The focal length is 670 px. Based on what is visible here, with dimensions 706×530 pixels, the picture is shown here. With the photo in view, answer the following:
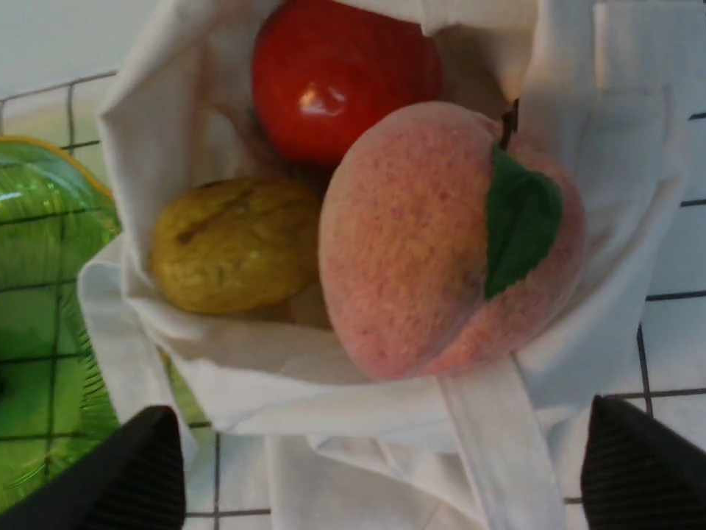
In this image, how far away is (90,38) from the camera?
0.39 metres

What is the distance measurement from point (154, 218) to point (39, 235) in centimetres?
15.5

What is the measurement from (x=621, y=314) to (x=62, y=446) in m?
0.28

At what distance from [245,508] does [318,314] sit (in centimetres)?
13.7

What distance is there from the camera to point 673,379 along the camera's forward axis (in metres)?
0.30

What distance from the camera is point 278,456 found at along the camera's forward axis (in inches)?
12.28

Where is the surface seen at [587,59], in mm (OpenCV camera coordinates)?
(79, -69, 228)

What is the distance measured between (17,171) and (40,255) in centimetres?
4.6

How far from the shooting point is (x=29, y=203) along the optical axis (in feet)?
1.20

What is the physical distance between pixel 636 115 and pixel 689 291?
112 millimetres

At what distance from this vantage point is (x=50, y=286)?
362mm

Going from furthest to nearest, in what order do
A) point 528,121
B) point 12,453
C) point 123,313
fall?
point 12,453
point 123,313
point 528,121

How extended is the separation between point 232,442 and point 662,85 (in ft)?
0.83

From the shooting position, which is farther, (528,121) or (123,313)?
(123,313)

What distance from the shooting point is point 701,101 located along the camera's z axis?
32.9 cm

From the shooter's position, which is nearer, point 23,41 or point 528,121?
point 528,121

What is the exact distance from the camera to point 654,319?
31.2 cm

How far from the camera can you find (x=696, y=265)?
1.030ft

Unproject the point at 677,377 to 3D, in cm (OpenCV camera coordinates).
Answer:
(14.6, 5.1, 30.2)

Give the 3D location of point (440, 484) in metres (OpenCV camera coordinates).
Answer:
(0.038, 0.095, 0.290)

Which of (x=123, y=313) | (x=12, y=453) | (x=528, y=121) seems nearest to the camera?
(x=528, y=121)

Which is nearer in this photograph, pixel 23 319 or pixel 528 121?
pixel 528 121

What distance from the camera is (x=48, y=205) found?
0.36 m
